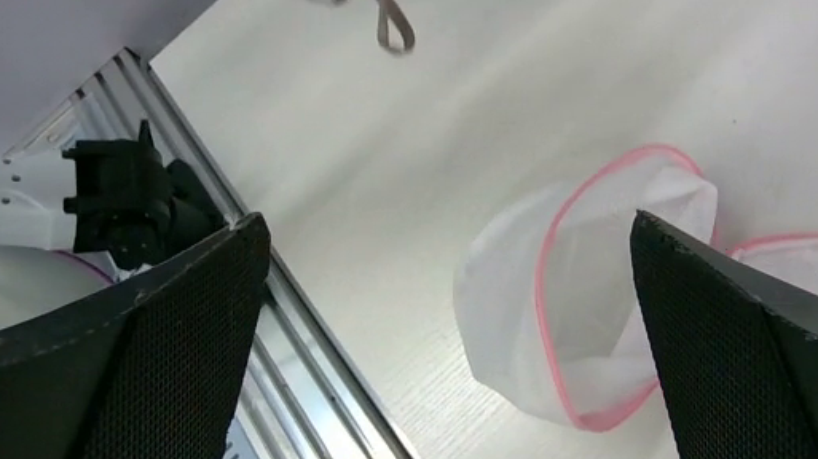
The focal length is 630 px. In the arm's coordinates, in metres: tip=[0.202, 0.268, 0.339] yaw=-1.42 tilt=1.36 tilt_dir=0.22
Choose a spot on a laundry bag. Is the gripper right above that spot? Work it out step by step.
Laundry bag: at (519, 303)
Where the gripper would land: (595, 366)
Error right in the picture ~ -0.038 m
Error up in the picture ~ 0.034 m
Picture right, in the arm's axes = (cos(yaw), sin(yaw)) = (cos(-1.42), sin(-1.42)) = (0.150, -0.989)
Picture up, in the arm's axes = (-sin(yaw), cos(yaw)) = (0.989, 0.150)
Move = error right * picture right + error up * picture up = -0.038 * (0.150, -0.989) + 0.034 * (0.989, 0.150) = (0.028, 0.043) m
Target = tip + move = (0.202, 0.268) + (0.028, 0.043) = (0.230, 0.311) m
Distance to move = sqrt(0.028**2 + 0.043**2) = 0.051 m
Lined up (within 0.02 m)? 0.051 >= 0.02, so no
